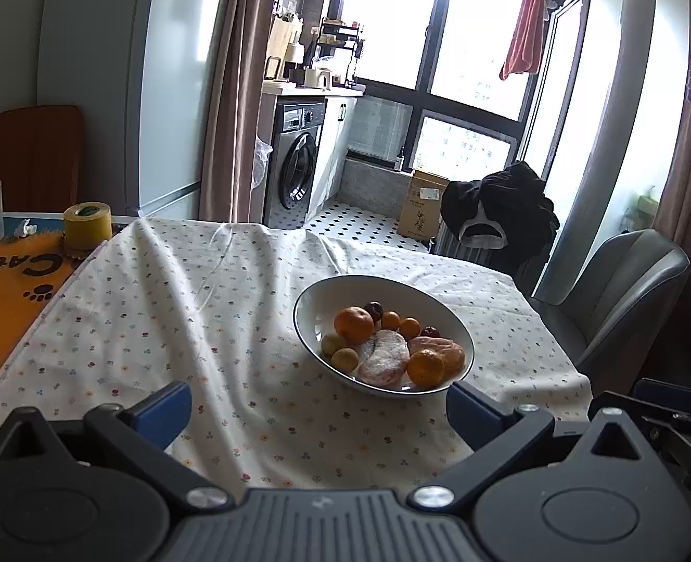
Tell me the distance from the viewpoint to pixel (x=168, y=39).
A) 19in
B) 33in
B
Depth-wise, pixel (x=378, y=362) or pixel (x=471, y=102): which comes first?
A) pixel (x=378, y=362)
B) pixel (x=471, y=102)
A
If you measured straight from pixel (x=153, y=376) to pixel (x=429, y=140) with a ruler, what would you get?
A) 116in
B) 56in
A
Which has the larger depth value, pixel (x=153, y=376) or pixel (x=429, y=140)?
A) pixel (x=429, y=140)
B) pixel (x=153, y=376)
A
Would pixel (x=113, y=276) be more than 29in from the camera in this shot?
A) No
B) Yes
A
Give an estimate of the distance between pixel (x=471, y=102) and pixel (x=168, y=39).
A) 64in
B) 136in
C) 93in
C
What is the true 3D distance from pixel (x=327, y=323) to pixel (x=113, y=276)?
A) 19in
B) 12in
B
